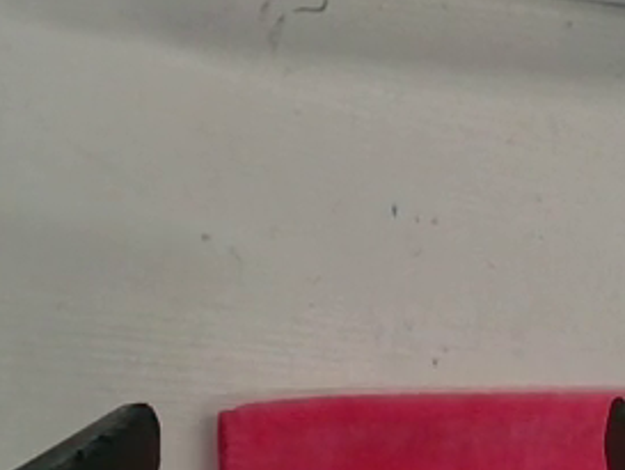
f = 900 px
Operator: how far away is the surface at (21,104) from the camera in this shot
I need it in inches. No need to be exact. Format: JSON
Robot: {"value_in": 13}
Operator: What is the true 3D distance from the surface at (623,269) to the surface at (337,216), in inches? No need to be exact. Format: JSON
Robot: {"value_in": 5}
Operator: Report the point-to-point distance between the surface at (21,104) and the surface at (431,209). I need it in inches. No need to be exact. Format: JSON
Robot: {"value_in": 6}
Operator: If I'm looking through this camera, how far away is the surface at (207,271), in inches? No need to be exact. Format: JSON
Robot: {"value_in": 13}
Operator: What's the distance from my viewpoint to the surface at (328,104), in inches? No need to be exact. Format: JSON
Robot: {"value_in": 14}
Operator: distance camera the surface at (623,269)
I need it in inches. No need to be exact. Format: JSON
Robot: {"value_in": 15}
